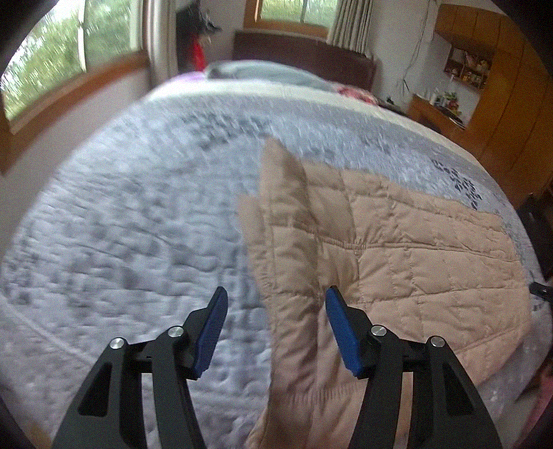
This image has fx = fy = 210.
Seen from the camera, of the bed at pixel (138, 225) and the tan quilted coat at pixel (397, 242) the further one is the bed.
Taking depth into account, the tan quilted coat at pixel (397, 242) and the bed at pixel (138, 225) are 10.6 inches apart.
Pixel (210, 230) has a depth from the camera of 8.3 inches.
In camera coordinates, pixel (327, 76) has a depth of 79.9 inches.
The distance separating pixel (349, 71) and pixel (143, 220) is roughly 112.6 inches.
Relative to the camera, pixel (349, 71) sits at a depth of 76.3 inches.
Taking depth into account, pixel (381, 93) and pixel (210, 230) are 122.9 inches apart.
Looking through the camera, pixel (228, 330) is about 6.2 inches away.
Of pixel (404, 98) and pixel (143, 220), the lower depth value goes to pixel (143, 220).
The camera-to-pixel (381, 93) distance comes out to 84.6 inches.
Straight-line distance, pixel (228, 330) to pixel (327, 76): 112.1 inches.
